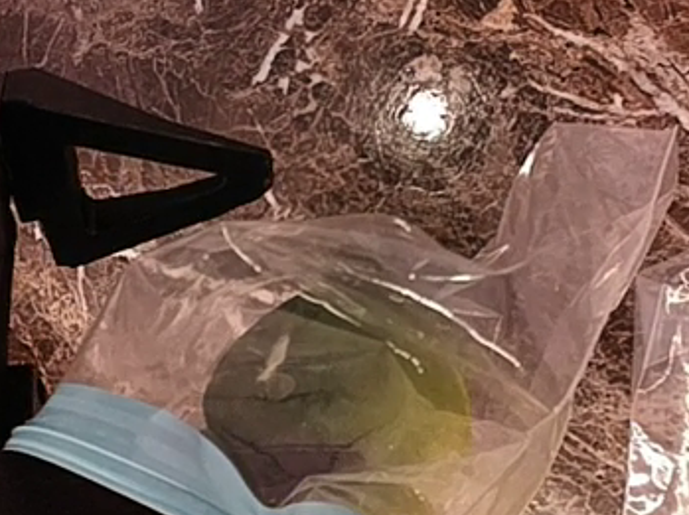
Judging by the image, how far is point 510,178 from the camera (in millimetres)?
230

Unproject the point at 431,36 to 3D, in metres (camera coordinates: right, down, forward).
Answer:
(0.033, -0.083, 0.246)

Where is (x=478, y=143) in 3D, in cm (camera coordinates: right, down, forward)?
(4.8, -4.1, 23.6)

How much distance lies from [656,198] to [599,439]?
82mm

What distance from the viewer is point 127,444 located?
9.6cm

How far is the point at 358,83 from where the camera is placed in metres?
0.261

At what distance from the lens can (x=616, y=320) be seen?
0.211 meters

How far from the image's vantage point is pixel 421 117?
9.73 inches

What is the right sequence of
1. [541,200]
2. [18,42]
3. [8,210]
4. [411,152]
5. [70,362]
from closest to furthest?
1. [8,210]
2. [541,200]
3. [411,152]
4. [70,362]
5. [18,42]

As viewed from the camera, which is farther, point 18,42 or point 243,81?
point 18,42

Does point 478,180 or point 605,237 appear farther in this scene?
point 478,180

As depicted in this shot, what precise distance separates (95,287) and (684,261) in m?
0.270

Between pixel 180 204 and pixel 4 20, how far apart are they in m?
0.300

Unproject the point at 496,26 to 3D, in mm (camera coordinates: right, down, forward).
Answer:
(56, -84, 234)

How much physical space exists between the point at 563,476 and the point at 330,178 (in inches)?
5.60

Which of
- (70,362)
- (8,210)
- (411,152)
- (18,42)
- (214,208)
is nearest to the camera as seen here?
(8,210)

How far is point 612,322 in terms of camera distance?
21.1 centimetres

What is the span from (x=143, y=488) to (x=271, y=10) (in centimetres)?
23.8

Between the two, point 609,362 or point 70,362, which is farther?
point 70,362

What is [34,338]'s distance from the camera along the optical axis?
35.7cm

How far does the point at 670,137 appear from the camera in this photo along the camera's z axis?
20.3cm

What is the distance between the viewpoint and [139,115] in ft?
0.579
